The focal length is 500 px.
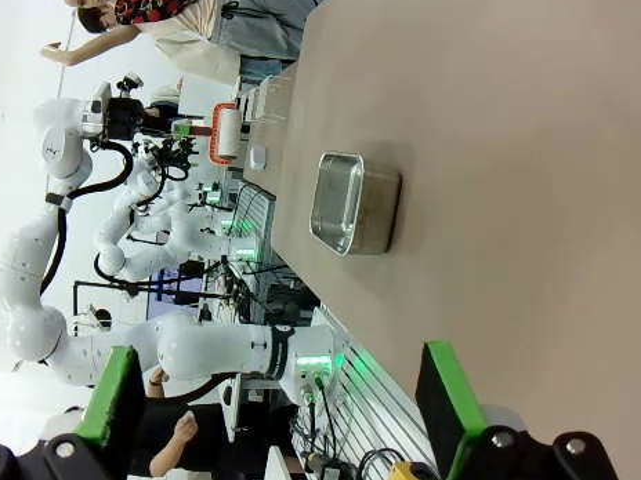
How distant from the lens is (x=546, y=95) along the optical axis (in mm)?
371

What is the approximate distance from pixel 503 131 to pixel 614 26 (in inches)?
5.78

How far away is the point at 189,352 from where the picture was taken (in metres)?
1.01

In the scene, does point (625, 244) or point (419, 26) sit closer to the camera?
point (625, 244)

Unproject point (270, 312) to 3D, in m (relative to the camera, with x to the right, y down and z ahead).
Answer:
(-0.232, 0.338, 2.313)

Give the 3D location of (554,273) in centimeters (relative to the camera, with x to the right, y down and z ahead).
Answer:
(17.6, 2.6, 34.9)

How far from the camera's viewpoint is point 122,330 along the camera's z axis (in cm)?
100.9

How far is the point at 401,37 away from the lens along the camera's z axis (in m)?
0.64

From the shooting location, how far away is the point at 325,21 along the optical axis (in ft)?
3.29

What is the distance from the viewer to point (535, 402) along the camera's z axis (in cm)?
34.5

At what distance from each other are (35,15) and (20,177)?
1498 millimetres

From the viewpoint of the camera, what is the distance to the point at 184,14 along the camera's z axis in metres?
1.67

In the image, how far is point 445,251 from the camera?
0.50 meters

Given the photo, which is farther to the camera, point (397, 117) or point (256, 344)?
point (256, 344)

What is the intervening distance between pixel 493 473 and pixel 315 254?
2.673ft

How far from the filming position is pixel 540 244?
1.205ft

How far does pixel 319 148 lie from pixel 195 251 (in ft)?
4.44

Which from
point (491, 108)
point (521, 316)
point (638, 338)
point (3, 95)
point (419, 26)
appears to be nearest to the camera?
point (638, 338)

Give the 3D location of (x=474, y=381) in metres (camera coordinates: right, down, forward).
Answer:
(0.138, 0.126, 0.421)

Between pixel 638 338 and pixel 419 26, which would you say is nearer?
pixel 638 338

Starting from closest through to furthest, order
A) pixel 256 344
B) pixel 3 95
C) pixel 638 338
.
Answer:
pixel 638 338
pixel 256 344
pixel 3 95

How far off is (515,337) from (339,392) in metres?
0.74

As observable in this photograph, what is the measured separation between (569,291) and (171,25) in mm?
1797
